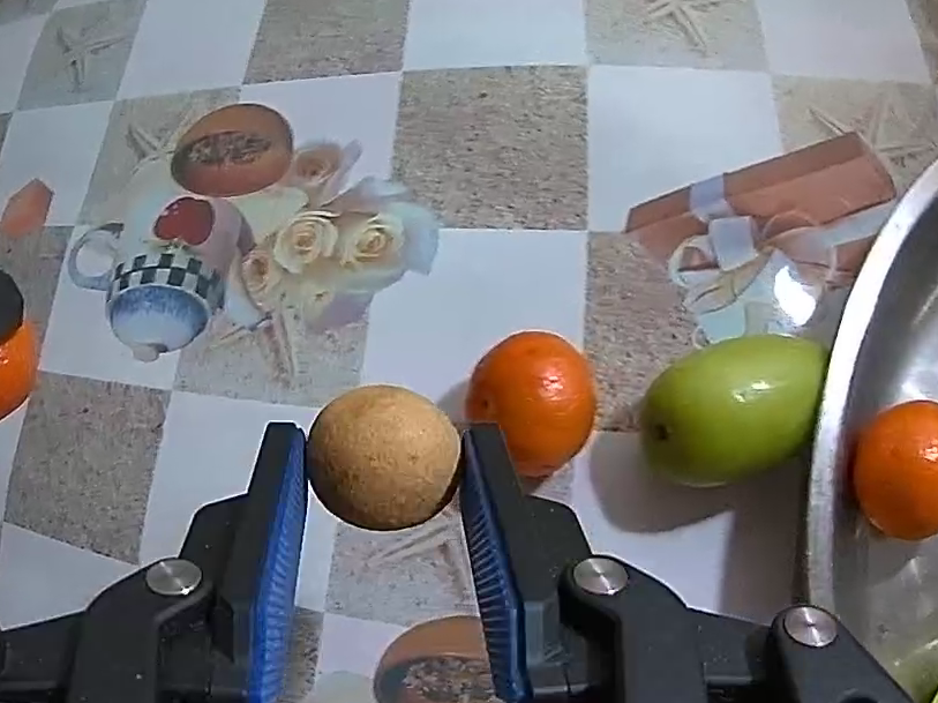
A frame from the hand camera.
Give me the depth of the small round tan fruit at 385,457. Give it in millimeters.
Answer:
The camera is 110mm from the small round tan fruit at 385,457.
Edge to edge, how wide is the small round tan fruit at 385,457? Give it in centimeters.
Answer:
About 2.5cm across.
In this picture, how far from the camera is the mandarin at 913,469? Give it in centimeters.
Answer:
About 13.1cm from the camera.
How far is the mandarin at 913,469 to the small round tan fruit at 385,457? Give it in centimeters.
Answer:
Approximately 13.3cm.
